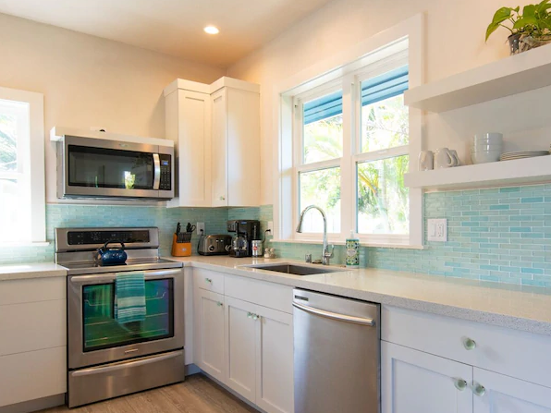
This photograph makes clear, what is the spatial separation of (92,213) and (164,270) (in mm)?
836

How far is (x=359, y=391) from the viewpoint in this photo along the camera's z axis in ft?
5.63

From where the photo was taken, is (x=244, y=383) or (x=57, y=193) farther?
(x=57, y=193)

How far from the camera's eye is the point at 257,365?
2.47m

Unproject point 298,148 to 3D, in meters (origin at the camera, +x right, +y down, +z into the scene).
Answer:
(0.19, -0.45, 3.38)

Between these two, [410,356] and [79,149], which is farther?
[79,149]

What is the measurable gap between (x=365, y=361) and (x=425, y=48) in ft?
5.25

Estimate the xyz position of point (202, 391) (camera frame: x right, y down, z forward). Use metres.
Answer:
(-0.49, 1.28, 2.98)

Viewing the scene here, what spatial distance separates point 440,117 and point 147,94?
2651mm

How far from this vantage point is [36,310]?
2808mm

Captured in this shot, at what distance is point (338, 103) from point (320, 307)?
1.59 metres

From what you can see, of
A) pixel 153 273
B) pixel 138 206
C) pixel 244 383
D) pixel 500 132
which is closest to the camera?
pixel 500 132

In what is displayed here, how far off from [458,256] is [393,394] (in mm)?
778

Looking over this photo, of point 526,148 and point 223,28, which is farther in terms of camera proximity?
point 223,28

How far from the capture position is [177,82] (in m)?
3.66

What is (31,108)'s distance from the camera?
341 cm

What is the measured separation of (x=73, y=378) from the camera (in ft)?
9.27

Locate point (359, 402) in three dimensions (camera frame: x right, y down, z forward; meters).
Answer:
(0.35, 0.82, 1.72)

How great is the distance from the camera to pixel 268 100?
3.55 meters

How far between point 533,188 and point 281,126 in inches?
81.0

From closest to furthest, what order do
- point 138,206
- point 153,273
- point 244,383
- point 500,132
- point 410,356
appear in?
point 410,356
point 500,132
point 244,383
point 153,273
point 138,206

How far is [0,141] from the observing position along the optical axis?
3388 mm

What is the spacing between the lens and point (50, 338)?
2.84 m
